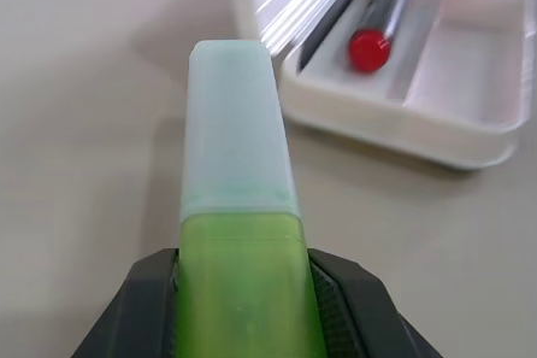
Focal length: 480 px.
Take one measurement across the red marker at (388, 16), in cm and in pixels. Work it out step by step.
Real size ~ 1.8 cm
Endpoints: (367, 6), (400, 22)
Size in pixels = sqrt((400 - 367)**2 + (22 - 6)**2) = 37 px
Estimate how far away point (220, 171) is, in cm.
11.2
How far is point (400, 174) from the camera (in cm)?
16.1
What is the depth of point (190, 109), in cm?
14.1
